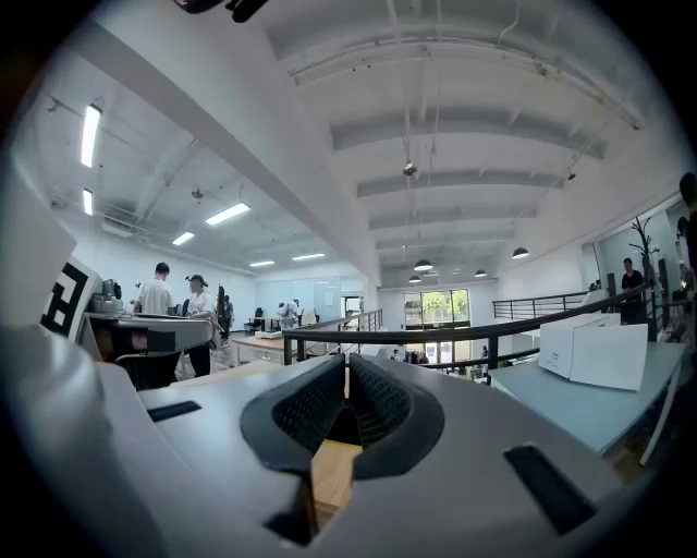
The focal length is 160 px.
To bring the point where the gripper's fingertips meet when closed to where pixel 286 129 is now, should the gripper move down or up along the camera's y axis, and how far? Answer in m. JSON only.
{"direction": "up", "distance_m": 1.369}

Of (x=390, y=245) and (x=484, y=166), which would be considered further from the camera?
(x=390, y=245)

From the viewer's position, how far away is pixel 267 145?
97.3 centimetres

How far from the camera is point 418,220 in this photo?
443.4 centimetres

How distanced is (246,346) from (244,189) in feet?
10.429

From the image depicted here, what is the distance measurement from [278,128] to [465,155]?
3227 mm

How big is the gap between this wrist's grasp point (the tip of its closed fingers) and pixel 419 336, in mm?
1043

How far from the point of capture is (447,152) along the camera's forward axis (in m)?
2.311

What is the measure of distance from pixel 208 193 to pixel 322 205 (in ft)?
10.543

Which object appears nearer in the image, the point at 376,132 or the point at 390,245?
the point at 376,132

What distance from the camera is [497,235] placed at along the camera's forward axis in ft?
15.209

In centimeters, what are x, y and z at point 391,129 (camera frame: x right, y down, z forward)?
(63.7, -213.4, 191.3)

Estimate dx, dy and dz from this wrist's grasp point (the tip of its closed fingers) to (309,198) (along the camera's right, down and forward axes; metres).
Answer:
(-0.400, -0.852, 1.526)

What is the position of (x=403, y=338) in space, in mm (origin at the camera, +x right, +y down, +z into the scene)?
(358, 417, 996)

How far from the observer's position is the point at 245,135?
76.9cm

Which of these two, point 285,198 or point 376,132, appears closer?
point 285,198

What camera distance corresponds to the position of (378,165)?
2813 millimetres

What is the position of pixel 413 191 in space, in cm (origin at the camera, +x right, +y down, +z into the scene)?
(150.7, -192.0, 343.1)

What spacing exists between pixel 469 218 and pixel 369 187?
3.110 m

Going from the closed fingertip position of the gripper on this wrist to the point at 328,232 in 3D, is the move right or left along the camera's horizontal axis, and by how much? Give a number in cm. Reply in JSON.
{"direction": "left", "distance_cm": 26.2}

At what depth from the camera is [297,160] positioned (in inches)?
54.51

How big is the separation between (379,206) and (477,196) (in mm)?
2632

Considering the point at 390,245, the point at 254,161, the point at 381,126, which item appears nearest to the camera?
the point at 254,161

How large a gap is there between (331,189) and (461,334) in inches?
90.78

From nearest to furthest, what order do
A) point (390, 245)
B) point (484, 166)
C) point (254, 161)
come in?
point (254, 161) < point (484, 166) < point (390, 245)

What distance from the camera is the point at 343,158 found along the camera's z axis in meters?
2.617

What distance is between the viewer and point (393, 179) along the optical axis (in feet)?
10.529
